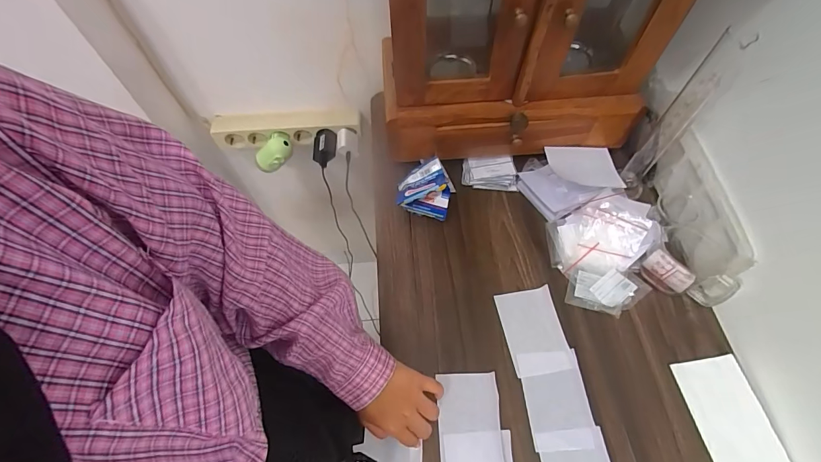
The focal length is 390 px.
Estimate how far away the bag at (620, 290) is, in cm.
53.2
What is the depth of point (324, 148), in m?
0.746
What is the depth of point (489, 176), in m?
0.627
